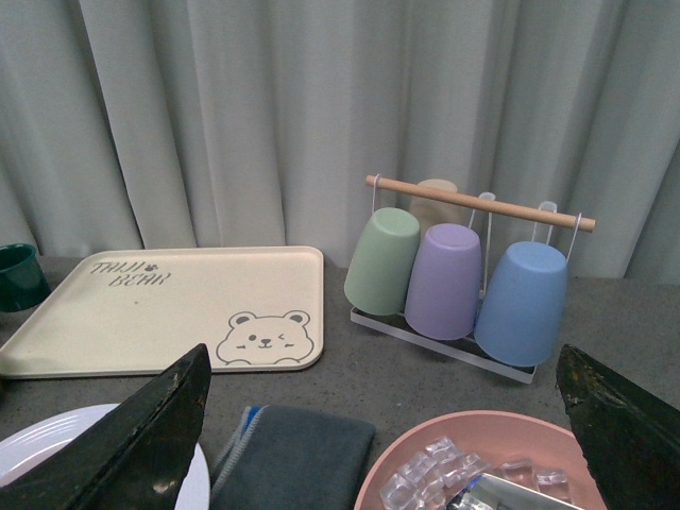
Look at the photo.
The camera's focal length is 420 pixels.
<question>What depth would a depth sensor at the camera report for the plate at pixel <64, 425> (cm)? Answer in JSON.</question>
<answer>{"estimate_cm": 38.6}</answer>
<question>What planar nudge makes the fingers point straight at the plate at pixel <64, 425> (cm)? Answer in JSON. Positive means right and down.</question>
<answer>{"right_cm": -26.3, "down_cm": 25.6}</answer>
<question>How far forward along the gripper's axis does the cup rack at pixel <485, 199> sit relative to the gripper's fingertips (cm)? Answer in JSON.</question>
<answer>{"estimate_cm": 36.4}</answer>
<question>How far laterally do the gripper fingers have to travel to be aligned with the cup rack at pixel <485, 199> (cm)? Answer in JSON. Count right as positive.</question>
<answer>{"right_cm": 15.1}</answer>
